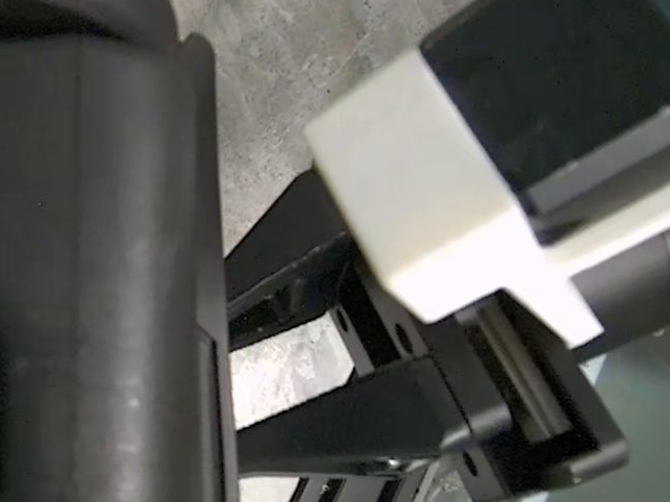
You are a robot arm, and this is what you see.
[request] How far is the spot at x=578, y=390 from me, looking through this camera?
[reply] 185mm
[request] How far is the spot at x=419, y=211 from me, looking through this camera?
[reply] 116mm
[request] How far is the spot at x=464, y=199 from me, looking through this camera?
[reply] 115mm
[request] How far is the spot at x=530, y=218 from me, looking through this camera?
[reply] 115mm
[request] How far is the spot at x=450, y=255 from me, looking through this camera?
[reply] 116mm
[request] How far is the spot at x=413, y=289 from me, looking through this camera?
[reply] 120mm
